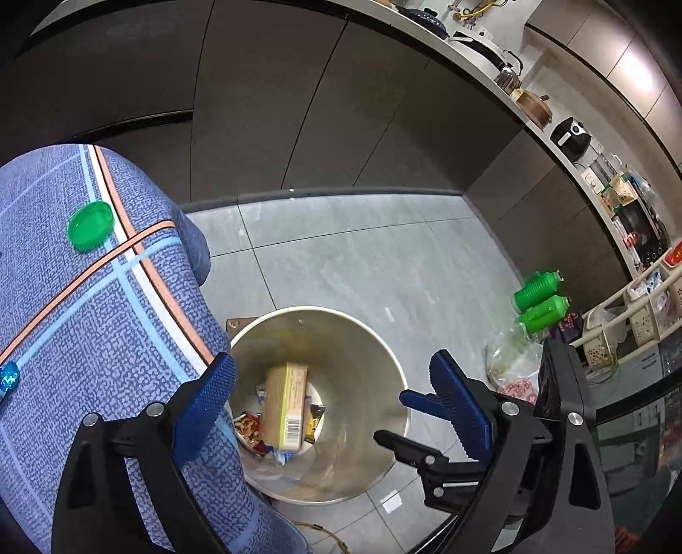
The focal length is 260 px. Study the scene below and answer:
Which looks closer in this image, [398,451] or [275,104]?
[398,451]

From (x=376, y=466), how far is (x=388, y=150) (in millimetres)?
1050

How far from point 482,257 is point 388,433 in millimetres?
1453

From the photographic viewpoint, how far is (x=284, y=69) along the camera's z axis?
483 mm

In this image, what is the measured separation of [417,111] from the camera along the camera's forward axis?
2.575 ft

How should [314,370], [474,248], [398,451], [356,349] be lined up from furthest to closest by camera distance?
[474,248], [314,370], [356,349], [398,451]

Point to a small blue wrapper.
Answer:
[9, 378]

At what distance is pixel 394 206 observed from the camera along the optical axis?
4.006ft

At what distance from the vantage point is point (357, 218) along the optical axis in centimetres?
107.9

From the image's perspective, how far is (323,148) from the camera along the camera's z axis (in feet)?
2.682

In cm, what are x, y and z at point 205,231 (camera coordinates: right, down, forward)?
(-43.7, -18.8, 79.2)

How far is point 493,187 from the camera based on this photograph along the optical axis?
1.407m

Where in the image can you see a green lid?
[91, 225]

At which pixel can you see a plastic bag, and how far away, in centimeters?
[512,371], 88.7 centimeters

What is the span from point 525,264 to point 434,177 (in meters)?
0.839

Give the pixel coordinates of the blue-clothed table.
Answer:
(85, 307)

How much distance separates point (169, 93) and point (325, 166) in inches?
24.56

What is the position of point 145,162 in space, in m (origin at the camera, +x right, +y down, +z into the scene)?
(-0.527, -0.347, 0.523)

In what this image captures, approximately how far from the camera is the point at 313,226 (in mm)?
965

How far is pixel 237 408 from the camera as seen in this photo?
353 mm

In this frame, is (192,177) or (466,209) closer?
(192,177)

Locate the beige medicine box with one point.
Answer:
(284, 409)

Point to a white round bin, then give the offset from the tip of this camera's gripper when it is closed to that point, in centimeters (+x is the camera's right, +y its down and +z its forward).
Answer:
(386, 350), offset (5.4, 3.2, 13.5)
